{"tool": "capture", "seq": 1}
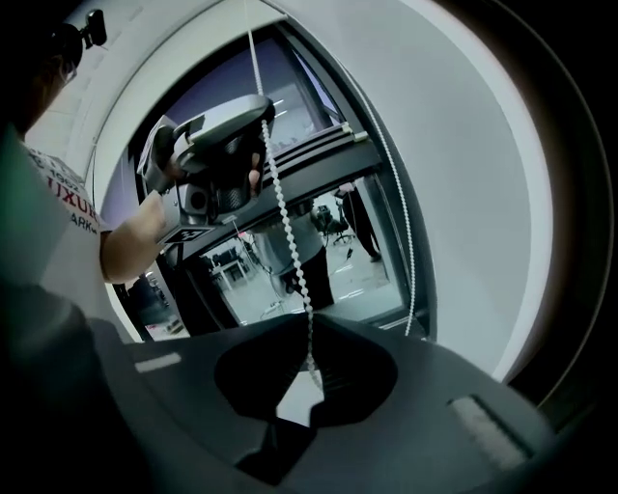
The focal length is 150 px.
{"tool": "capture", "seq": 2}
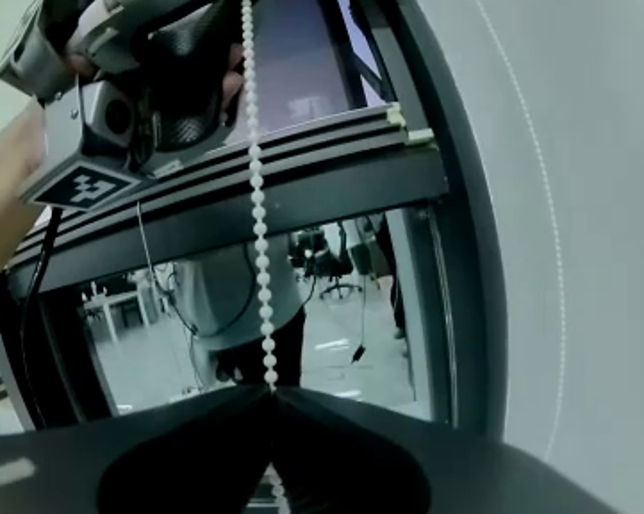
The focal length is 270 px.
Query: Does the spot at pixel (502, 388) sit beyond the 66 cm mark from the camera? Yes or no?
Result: no
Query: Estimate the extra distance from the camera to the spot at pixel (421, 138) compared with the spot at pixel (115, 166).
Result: Depth difference is 21.1 cm.
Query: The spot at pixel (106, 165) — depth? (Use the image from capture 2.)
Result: It's about 10.7 cm away.
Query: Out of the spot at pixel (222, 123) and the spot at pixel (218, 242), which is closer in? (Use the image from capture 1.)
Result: The spot at pixel (222, 123) is the nearer one.
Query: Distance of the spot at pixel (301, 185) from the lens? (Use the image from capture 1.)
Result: Maybe 35.8 cm.
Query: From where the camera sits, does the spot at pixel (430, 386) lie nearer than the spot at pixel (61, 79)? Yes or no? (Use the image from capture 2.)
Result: no
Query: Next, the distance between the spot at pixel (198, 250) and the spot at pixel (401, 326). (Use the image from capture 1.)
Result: Estimated: 79.7 cm.
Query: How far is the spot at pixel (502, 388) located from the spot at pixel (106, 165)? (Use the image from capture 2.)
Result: About 46.4 cm.
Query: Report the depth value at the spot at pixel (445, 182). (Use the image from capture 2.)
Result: It's 34.3 cm away.
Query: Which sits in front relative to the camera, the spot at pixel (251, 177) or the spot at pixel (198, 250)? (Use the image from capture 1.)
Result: I'd say the spot at pixel (251, 177).
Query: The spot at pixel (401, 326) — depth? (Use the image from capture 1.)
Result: It's 47.1 cm away.
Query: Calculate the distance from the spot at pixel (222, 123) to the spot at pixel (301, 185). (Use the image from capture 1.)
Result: The distance is about 27.5 cm.
